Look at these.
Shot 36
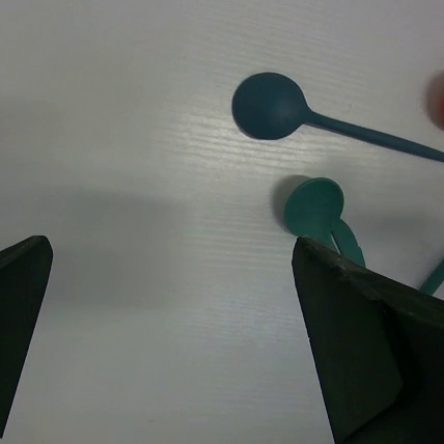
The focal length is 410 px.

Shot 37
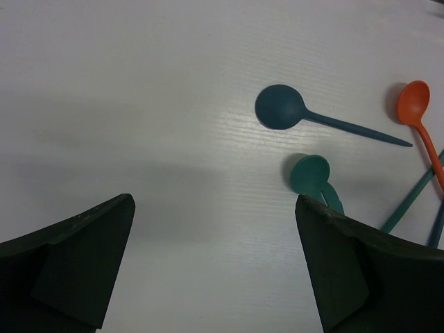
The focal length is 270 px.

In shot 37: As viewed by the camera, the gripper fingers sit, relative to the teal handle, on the left.
